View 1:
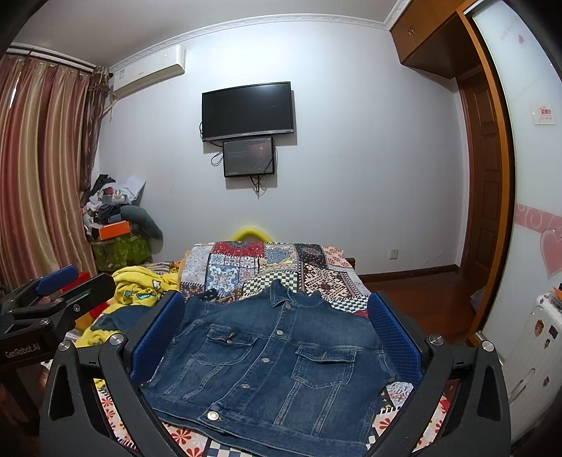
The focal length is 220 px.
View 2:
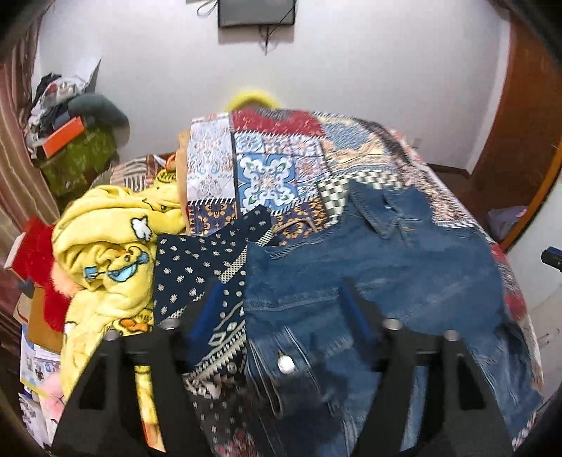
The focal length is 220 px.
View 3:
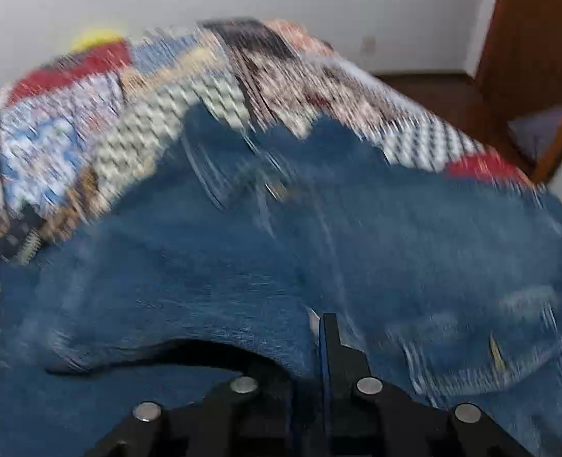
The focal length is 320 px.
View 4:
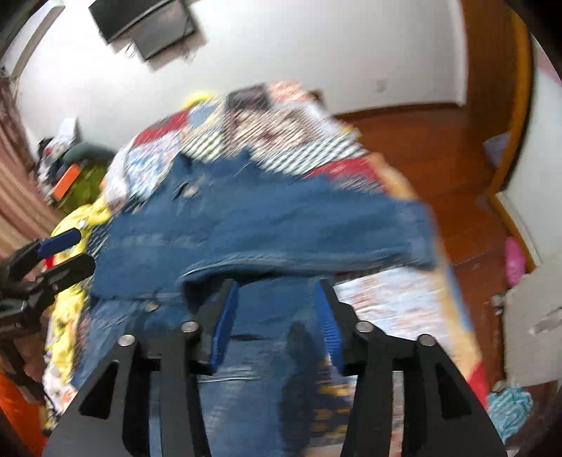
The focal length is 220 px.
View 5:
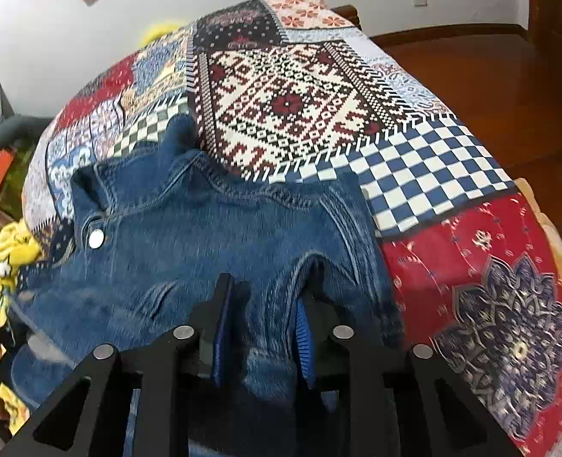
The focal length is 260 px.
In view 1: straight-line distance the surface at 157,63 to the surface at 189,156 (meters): 1.03
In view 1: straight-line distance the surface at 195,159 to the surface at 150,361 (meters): 1.81
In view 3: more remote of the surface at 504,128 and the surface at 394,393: surface at 504,128
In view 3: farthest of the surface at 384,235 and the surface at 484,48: surface at 484,48
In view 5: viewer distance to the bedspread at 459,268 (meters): 0.14
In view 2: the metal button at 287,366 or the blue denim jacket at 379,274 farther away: blue denim jacket
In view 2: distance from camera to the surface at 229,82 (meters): 1.01
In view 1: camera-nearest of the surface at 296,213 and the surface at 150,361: surface at 150,361
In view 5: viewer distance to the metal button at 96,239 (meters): 0.20
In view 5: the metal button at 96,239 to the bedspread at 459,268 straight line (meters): 0.29
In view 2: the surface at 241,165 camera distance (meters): 0.43
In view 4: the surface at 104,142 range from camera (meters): 1.26
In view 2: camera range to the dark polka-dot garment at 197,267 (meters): 0.30
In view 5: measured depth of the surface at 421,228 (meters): 0.16
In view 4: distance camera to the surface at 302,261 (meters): 0.21
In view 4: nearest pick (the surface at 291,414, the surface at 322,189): surface at 291,414
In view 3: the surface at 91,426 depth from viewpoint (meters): 0.11
